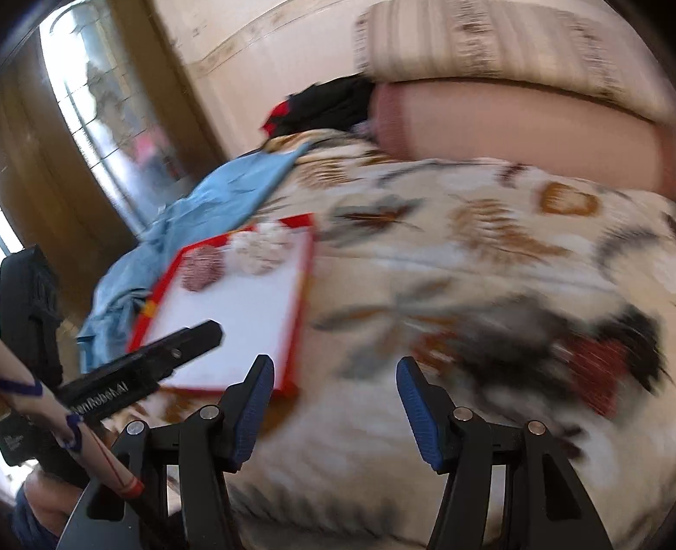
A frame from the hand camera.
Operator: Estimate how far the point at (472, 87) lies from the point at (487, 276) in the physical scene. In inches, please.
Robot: 16.7
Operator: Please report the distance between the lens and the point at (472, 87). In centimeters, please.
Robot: 38.8
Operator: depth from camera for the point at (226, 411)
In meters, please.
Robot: 0.074
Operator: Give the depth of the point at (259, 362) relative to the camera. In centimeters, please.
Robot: 10.6
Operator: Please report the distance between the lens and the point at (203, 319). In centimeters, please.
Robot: 30.9
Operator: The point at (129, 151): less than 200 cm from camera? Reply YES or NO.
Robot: YES
